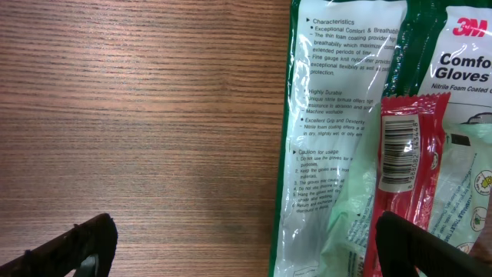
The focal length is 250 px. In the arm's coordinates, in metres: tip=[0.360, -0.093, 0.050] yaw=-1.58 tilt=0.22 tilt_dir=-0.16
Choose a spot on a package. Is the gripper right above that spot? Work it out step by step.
Package: at (342, 41)
Spot straight below the gripper: (242, 170)
Error right in the image ≈ 0.048 m
Error up in the image ≈ 0.074 m
Image right, in the arm's axes = (cos(yaw), sin(yaw)) = (cos(-1.58), sin(-1.58)) = (-0.009, -1.000)
Image up, in the arm's axes = (-sin(yaw), cos(yaw)) = (1.000, -0.009)
Move = error right × image right + error up × image up = 0.048 × (-0.009, -1.000) + 0.074 × (1.000, -0.009) = (0.074, -0.049) m
New position = tip + move = (0.360, -0.093) + (0.074, -0.049) = (0.434, -0.142) m
Distance to move = √(0.074² + (-0.049)²) = 0.089 m
Lined up (within 0.02 m)? 0.089 ≥ 0.02, so no
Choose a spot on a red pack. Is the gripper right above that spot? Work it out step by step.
Red pack: at (412, 131)
Spot straight below the gripper: (242, 170)
Error right in the image ≈ 0.066 m
Error up in the image ≈ 0.036 m
Image right, in the arm's axes = (cos(yaw), sin(yaw)) = (cos(-1.58), sin(-1.58)) = (-0.009, -1.000)
Image up, in the arm's axes = (-sin(yaw), cos(yaw)) = (1.000, -0.009)
Move = error right × image right + error up × image up = 0.066 × (-0.009, -1.000) + 0.036 × (1.000, -0.009) = (0.035, -0.066) m
New position = tip + move = (0.360, -0.093) + (0.035, -0.066) = (0.395, -0.159) m
Distance to move = √(0.035² + (-0.066)²) = 0.075 m
Lined up (within 0.02 m)? 0.075 ≥ 0.02, so no
